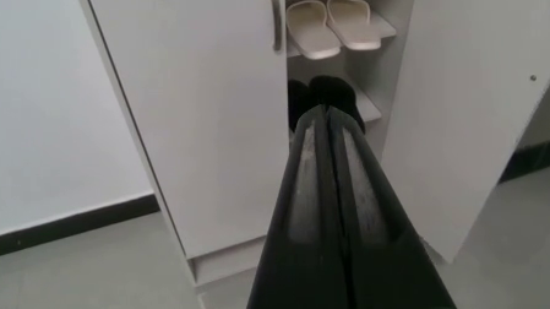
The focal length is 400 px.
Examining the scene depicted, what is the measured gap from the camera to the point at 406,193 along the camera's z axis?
2.642 feet

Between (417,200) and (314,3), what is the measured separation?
1.421 feet

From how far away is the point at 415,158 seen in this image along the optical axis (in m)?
0.733

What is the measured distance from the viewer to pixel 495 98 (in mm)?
531

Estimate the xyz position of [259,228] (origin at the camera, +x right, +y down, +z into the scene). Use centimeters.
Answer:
(-3.0, 14.0, 77.6)

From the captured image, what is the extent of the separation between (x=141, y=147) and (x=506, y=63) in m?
0.486

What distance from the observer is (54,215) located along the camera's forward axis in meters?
0.911

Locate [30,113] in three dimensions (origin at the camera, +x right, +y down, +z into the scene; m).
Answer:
(-0.436, -0.074, 0.731)

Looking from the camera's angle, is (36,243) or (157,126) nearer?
(157,126)

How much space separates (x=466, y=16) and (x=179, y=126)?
0.408 metres

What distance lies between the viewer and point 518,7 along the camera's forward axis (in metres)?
0.449

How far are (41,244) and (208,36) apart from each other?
0.752 metres

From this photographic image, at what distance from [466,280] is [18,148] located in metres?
0.944

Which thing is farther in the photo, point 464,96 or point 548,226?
point 548,226

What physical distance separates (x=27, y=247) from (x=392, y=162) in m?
0.833

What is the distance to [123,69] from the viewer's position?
0.457m

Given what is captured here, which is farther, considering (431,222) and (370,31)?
(431,222)

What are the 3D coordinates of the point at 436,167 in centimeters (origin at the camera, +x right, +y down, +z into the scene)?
(28.5, 2.2, 69.7)

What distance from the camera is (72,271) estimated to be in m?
0.906

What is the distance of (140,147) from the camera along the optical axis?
1.769 ft

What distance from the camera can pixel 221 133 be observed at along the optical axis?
57.7cm
